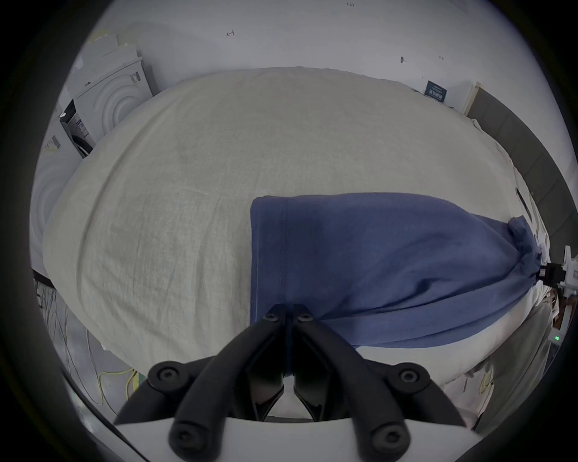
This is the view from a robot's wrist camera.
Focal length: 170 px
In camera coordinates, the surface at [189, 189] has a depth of 17cm.
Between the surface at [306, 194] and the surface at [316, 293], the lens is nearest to the surface at [316, 293].
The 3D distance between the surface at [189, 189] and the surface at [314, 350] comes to 19cm.
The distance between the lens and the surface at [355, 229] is 14cm.
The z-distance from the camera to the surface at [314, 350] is 6cm.
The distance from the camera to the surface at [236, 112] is 26cm.
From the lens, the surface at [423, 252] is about 13cm away.
